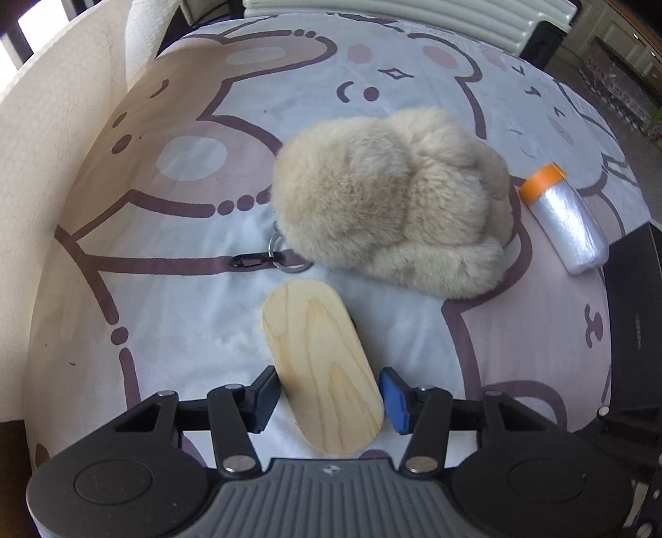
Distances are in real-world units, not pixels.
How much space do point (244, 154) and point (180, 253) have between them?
89 millimetres

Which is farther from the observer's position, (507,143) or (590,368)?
(507,143)

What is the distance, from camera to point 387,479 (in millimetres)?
56

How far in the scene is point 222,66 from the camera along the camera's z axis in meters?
0.24

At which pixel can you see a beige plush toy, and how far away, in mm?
(393, 215), 136 mm

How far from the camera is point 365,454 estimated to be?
0.15 m

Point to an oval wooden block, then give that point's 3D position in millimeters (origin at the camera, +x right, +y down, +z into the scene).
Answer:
[321,368], at (-4, 31, 140)

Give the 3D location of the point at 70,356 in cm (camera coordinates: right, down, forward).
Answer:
(-18.9, 4.0, 16.3)

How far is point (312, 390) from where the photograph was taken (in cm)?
13.9

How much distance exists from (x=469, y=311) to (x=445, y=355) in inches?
1.33

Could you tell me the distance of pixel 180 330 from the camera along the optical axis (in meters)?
0.17

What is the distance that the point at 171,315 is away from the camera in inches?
6.86

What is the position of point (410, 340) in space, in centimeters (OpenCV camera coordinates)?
(4.7, 2.3, 17.7)

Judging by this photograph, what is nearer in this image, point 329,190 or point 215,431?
point 215,431

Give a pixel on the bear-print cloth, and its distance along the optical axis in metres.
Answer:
(166, 311), 0.175 metres

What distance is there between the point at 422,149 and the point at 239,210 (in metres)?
0.12

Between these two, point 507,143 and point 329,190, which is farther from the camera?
point 507,143

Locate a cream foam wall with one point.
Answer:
[54, 145]

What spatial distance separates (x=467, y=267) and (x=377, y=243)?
4.8 centimetres

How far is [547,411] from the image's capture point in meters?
0.17

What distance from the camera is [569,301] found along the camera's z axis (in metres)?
0.19
